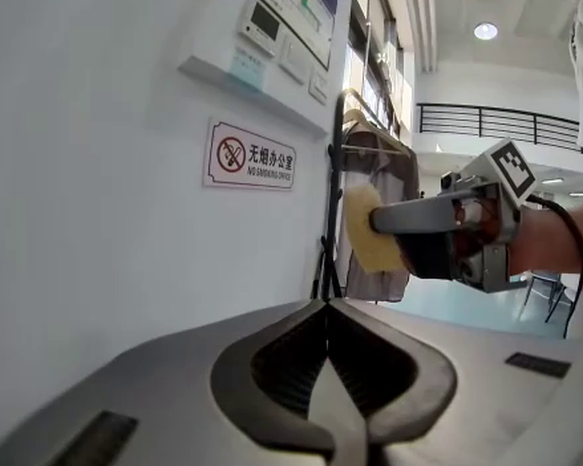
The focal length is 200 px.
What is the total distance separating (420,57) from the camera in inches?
110.84

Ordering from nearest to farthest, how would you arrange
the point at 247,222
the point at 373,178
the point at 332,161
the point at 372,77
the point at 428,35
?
the point at 247,222 < the point at 332,161 < the point at 373,178 < the point at 372,77 < the point at 428,35

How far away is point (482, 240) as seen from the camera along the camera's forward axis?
139mm

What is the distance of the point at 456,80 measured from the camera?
9.004 ft

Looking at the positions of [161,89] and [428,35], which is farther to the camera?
[428,35]

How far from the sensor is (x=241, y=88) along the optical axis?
0.296 meters

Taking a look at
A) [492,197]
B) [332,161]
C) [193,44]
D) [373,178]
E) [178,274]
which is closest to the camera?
[492,197]

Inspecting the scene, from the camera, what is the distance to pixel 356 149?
67.7cm

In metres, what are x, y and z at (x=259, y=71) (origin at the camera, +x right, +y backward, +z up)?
(-0.067, -0.286, 0.282)

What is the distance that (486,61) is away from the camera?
2.134m

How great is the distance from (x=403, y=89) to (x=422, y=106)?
0.999 meters

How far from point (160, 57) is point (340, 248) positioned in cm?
83.3

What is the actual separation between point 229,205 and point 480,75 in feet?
19.097

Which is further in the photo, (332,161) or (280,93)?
(332,161)

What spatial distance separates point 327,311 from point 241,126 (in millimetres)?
366

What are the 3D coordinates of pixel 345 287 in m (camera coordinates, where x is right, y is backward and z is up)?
(0.243, -0.893, -0.255)

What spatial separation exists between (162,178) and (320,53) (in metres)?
0.493

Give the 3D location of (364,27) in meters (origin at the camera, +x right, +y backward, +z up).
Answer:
(0.560, -1.077, 1.744)

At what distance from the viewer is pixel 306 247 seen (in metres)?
0.608

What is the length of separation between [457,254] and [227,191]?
0.370 m

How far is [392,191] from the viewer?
0.734 metres

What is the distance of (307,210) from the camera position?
1.904ft

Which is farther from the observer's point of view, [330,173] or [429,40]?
[429,40]
